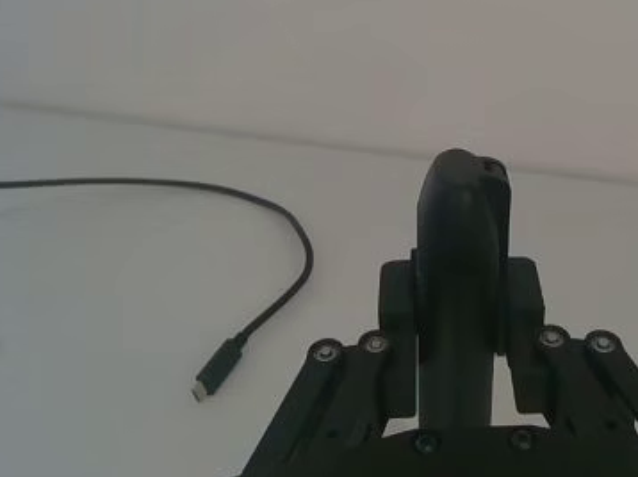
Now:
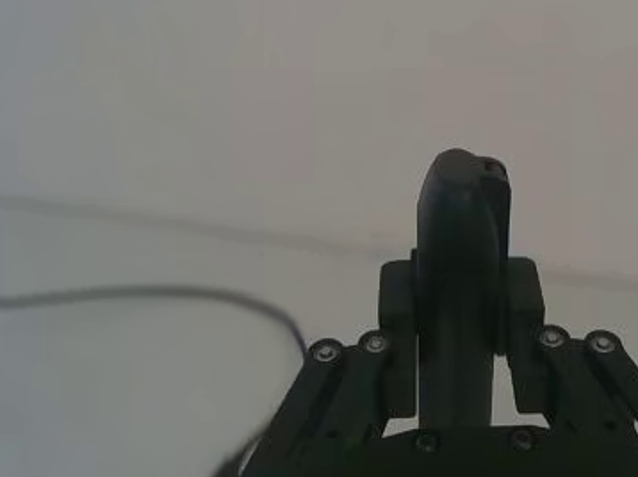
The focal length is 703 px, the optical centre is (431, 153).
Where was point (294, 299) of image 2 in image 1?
[295, 193]
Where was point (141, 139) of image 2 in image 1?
[130, 33]
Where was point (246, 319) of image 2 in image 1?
[246, 211]
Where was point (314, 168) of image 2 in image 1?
[313, 61]
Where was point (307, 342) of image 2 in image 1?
[310, 233]
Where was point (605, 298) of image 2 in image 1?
[615, 193]
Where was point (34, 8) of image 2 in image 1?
out of view
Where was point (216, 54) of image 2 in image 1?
out of view
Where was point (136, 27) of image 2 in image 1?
out of view
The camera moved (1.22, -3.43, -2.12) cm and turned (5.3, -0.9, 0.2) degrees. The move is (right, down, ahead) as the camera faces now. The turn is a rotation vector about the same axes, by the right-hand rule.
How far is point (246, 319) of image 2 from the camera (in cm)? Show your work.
Same point in image 1: (246, 211)
Lens distortion: small
With the camera's turn undone = (246, 211) rotated by (-5.3, 0.9, -0.2) degrees = (256, 277)
Disparity in y = 277 - 319 = -42 px
Pixels from centre = 277 - 153 = 124 px
Depth = (focal length * move down - pixels from centre * move ahead) / disparity = (703 * (-3.43) - 124 * (-2.12)) / (-42) = (-2411.29 - (-262.88)) / (-42) = -2148.41 / (-42) = 51.2 cm
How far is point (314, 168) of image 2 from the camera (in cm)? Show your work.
Same point in image 1: (313, 61)
Lens distortion: small
With the camera's turn undone = (313, 61) rotated by (-5.3, 0.9, -0.2) degrees = (325, 127)
Disparity in y = 127 - 168 = -41 px
Pixels from centre = 127 - 153 = -26 px
Depth = (focal length * move down - pixels from centre * move ahead) / disparity = (703 * (-3.43) - (-26) * (-2.12)) / (-41) = (-2411.29 - 55.12) / (-41) = -2466.41 / (-41) = 60.2 cm
